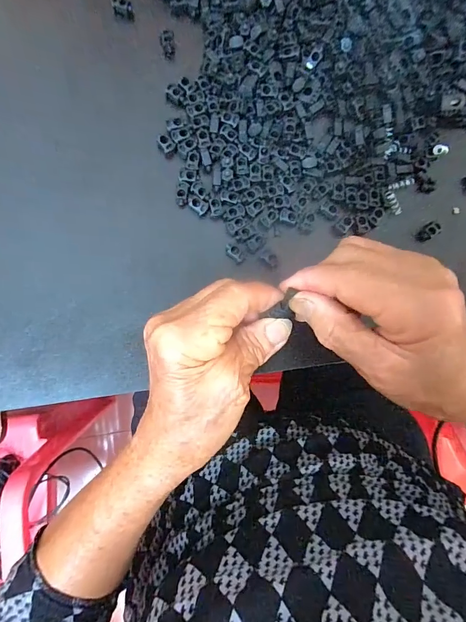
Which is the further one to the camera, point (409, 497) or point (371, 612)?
point (409, 497)

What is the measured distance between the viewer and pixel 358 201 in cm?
26.5

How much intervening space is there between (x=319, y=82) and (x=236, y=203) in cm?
11.5

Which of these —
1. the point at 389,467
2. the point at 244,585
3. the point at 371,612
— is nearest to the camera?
the point at 371,612

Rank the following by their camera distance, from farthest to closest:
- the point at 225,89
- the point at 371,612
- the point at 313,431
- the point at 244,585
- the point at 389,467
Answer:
1. the point at 313,431
2. the point at 389,467
3. the point at 225,89
4. the point at 244,585
5. the point at 371,612

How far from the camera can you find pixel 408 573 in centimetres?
18.5

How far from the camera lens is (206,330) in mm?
164

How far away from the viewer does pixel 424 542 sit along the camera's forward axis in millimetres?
195

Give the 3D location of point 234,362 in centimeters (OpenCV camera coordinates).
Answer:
(0.1, 2.6, 17.4)

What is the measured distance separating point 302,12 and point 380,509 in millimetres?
366

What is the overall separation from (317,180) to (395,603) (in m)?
0.263

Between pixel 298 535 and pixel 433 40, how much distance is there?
36.5 centimetres

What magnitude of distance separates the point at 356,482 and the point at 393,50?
0.331 metres

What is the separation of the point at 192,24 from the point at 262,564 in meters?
0.384

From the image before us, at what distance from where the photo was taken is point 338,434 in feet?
1.023

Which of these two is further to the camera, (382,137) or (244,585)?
(382,137)

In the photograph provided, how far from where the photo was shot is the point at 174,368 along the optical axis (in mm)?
161

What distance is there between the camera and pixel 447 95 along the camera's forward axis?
0.270m

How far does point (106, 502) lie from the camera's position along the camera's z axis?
193 mm

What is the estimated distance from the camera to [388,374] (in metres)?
0.170

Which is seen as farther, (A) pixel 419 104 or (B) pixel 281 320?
(A) pixel 419 104

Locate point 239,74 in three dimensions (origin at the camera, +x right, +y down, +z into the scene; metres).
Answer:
(0.005, -0.178, 0.262)

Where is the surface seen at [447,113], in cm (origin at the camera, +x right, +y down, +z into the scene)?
(16.8, -15.4, 27.1)
